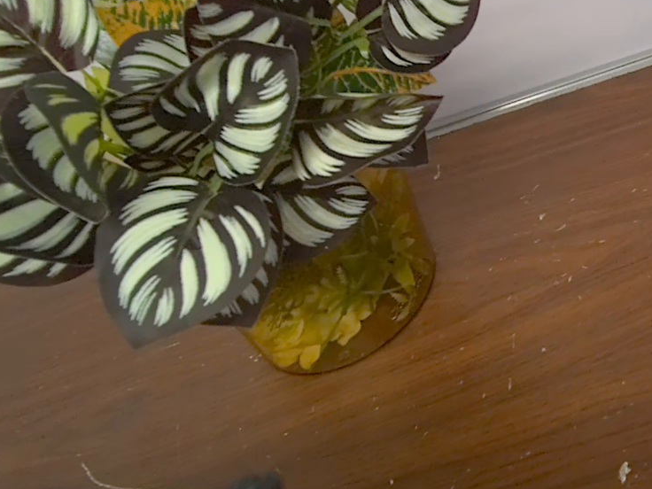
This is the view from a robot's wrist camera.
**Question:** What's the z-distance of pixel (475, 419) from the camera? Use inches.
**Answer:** 14.6

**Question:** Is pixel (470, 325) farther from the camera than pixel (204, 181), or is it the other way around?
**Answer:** pixel (470, 325)

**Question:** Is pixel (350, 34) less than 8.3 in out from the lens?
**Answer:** nope

